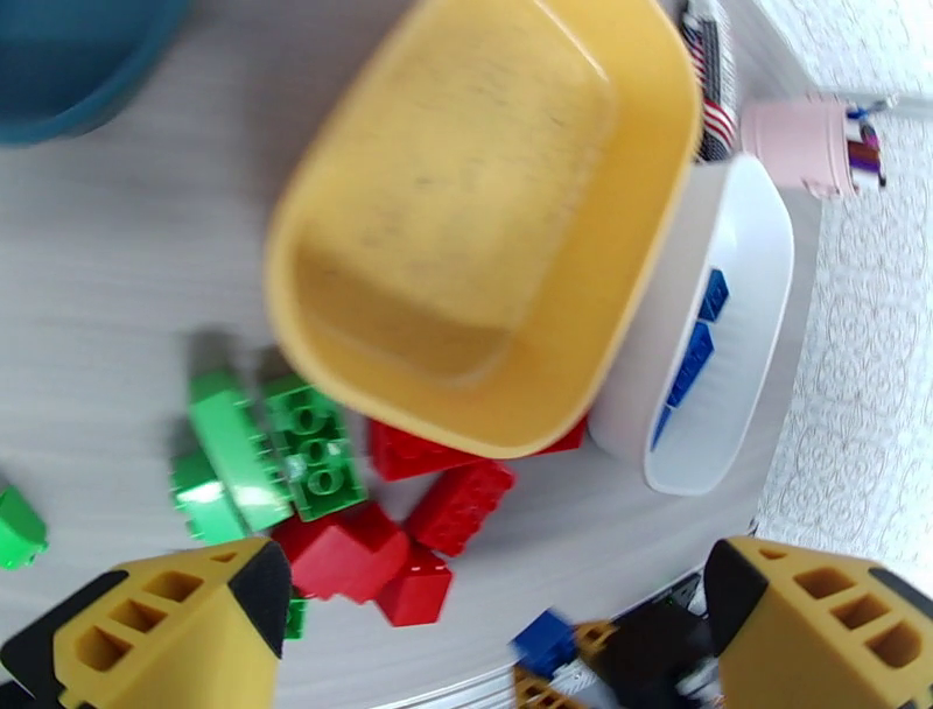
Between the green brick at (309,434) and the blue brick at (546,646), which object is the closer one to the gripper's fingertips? the green brick
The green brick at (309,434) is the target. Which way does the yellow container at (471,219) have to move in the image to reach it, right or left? left
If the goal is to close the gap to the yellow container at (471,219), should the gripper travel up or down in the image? up
